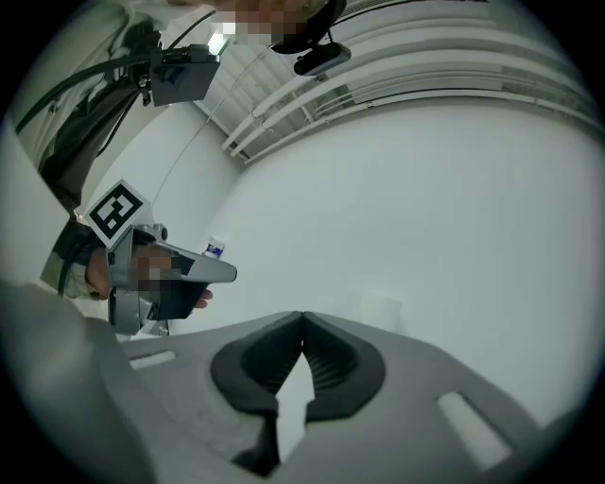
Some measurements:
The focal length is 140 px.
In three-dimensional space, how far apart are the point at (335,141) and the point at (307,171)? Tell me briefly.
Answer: Around 37.7 centimeters, point to point.
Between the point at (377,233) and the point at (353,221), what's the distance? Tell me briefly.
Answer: About 10.9 centimeters apart.
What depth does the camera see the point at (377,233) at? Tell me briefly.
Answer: Roughly 44.1 centimeters from the viewpoint.
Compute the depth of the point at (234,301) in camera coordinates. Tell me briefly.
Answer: Roughly 64.6 centimeters from the viewpoint.
